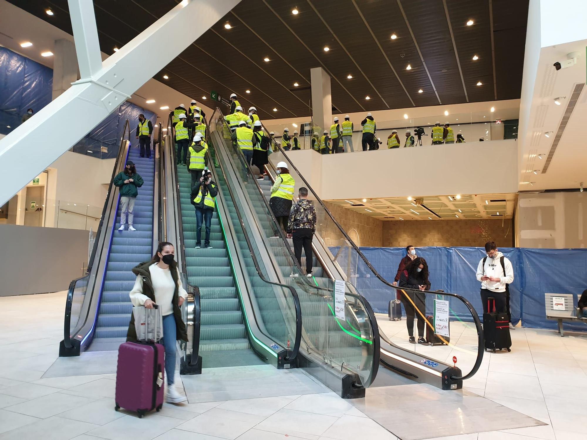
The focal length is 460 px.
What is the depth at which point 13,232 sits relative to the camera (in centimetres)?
1454

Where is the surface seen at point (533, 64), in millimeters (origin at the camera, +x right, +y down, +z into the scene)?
(3516, -2279, 6680)

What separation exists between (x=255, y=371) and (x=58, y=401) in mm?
2335

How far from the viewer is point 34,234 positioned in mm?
15195

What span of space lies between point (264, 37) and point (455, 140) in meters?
7.71

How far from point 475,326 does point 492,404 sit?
1.05 m

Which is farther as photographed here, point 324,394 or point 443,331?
point 443,331

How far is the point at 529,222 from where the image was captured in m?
14.8

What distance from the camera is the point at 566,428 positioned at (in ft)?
13.8

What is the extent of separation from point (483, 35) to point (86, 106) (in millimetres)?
14530

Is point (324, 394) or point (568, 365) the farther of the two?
point (568, 365)

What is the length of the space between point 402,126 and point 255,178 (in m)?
8.80

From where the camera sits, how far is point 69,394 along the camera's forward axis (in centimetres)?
472

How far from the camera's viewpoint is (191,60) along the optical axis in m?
18.7

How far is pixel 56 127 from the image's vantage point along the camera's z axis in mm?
4672

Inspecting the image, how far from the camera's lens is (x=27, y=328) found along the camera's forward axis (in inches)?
338

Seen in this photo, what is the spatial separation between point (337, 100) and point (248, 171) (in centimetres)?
1393

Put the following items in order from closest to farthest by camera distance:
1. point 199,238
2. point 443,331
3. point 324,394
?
1. point 324,394
2. point 443,331
3. point 199,238

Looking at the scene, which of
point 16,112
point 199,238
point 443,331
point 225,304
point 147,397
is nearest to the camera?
point 147,397

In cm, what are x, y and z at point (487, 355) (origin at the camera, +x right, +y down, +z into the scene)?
(323, 225, 757)

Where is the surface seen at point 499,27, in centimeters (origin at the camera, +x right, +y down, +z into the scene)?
(674, -628, 1491)

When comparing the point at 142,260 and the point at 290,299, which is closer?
the point at 290,299

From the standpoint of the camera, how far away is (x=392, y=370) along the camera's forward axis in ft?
20.5
